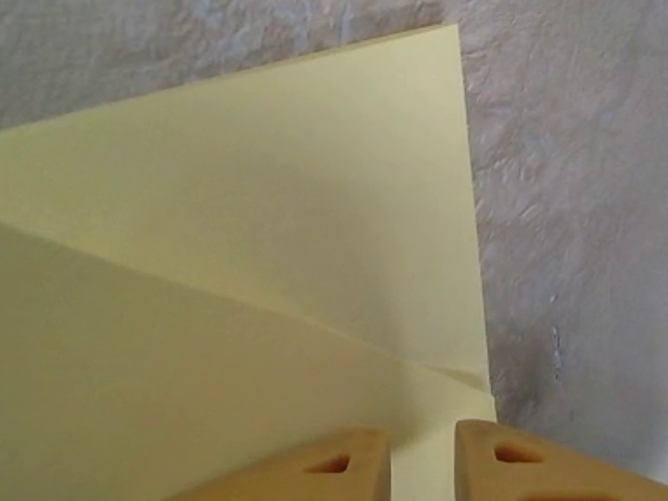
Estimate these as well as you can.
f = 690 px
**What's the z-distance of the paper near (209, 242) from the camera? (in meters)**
about 0.07 meters

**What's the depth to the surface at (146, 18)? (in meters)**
about 0.07 meters

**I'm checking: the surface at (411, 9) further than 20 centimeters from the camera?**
nope

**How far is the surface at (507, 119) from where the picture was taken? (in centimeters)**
about 11 centimeters

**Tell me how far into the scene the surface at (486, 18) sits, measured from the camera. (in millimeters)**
about 99 millimeters

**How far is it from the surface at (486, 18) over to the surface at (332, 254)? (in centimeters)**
about 4 centimeters

